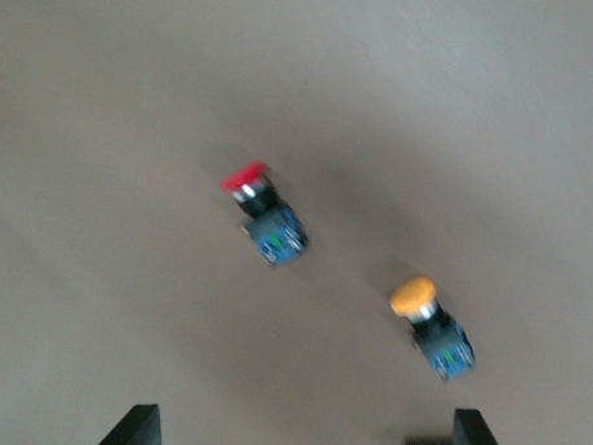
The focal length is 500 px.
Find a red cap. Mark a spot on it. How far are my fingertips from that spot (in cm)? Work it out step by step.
Where the fingertips would meet: at (311, 421), depth ≈ 16.4 cm
Red cap: at (252, 173), depth ≈ 38.6 cm
Ahead = object depth − fingertip depth = 38.6 − 16.4 = 22.2 cm
Right of the fingertips ≈ -6.1 cm
Down from the fingertips ≈ -11.1 cm
Straight-line distance = √(ahead² + right² + down²) = √(22.2² + (-6.1)² + (-11.1)²) = 25.6 cm
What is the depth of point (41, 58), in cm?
40.4
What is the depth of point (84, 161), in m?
0.425
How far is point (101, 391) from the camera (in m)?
0.492
